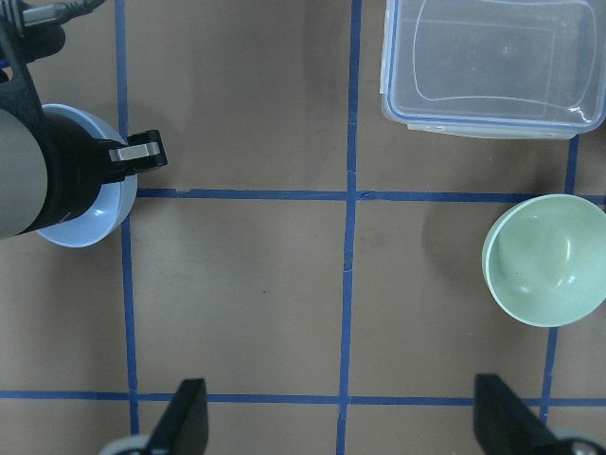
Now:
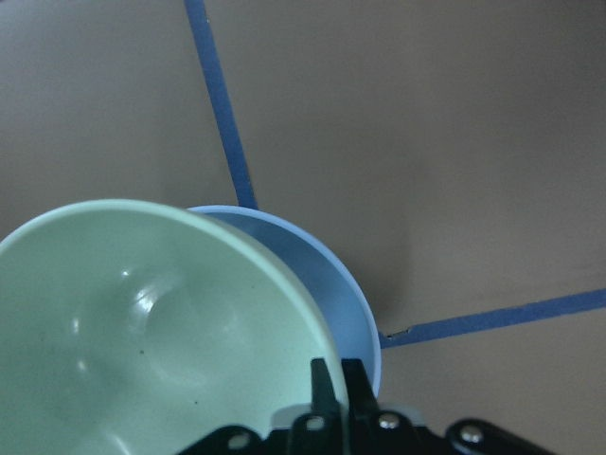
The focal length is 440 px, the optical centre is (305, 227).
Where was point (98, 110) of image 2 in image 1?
hidden
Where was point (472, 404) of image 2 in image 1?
[214, 235]
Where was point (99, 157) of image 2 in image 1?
[50, 59]
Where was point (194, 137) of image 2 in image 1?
[105, 64]
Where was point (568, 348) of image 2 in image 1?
[263, 216]
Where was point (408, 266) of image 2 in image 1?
[197, 158]
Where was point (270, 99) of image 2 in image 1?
[148, 56]
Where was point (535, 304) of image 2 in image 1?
[252, 191]
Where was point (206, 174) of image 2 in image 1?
[106, 85]
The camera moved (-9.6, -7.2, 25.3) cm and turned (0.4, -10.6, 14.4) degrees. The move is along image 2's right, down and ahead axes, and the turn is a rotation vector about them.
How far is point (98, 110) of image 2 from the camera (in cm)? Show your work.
Same point in image 1: hidden, so can't triangulate
Depth ≈ 24.4 cm
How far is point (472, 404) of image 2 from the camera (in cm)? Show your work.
Same point in image 1: (214, 235)
Lens distortion: small
With the camera's turn undone = (214, 235) rotated by (-0.4, 10.6, -14.4) degrees = (301, 250)
Disparity in x = 301 − 472 = -171 px
Pixels from centre = 301 − 305 = -4 px
Depth = (focal length × move right − pixels from centre × move ahead) / disparity = (440 × (-9.6) − (-4) × 25.3) / (-171) = (-4224 − (-101.2)) / (-171) = -4122.8 / (-171) = 24.1 cm
